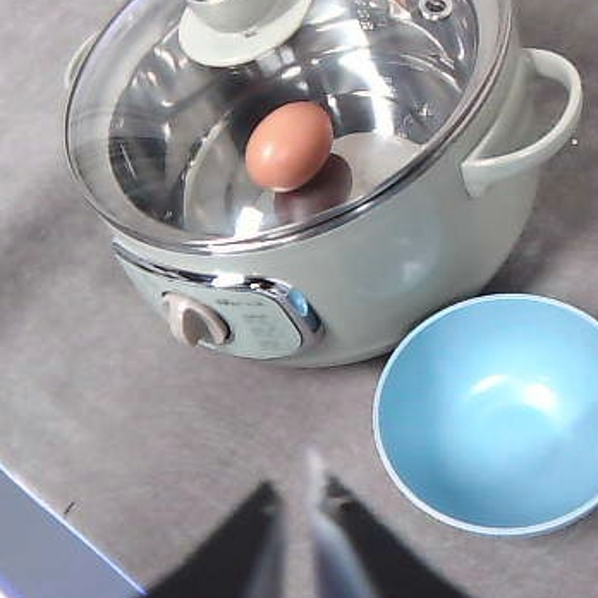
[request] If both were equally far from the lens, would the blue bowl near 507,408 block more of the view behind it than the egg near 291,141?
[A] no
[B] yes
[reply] [B]
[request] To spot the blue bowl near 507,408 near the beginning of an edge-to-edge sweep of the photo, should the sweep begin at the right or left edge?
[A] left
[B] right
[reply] [B]
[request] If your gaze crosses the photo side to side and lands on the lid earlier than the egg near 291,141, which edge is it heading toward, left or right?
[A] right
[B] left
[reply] [B]
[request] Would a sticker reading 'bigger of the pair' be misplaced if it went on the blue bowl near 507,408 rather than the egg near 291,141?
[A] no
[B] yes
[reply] [A]
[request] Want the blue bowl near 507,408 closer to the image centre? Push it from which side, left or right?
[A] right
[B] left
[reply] [A]
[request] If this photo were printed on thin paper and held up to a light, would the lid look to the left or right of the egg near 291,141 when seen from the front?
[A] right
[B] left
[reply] [A]
